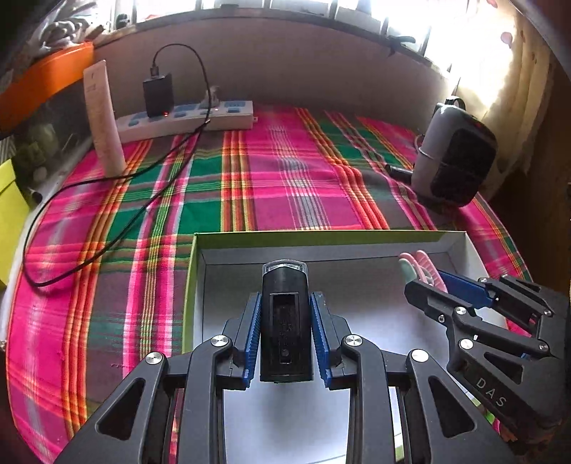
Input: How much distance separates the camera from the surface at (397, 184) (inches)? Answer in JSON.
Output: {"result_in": 9.8}
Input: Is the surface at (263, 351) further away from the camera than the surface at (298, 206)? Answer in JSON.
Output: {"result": false}
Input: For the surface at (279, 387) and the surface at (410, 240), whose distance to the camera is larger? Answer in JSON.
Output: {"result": "surface at (410, 240)"}
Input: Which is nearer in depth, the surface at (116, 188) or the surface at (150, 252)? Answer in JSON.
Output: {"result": "surface at (150, 252)"}
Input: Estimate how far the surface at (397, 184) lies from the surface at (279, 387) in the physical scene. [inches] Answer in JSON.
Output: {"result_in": 10.2}
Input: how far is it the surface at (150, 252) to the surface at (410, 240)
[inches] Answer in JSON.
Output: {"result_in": 8.3}
